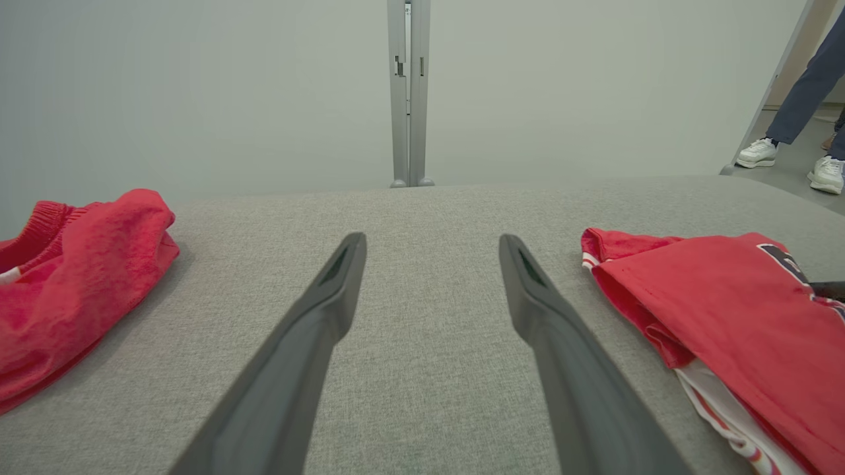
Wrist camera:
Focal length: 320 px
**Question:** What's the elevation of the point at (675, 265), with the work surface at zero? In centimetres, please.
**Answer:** Its height is 3.6 cm.

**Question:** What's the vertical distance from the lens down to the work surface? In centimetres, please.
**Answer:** The camera is at 18.8 cm.

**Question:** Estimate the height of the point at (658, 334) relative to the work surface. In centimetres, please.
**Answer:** It's 1.5 cm up.

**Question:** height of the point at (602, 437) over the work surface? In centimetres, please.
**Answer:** Its height is 12.8 cm.

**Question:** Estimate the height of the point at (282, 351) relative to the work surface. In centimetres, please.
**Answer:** It's 13.2 cm up.

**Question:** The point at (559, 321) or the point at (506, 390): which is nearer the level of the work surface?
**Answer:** The point at (506, 390) is lower.

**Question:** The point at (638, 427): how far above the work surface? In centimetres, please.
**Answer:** It's 13.0 cm up.

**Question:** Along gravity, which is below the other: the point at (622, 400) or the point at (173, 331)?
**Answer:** The point at (173, 331) is lower.

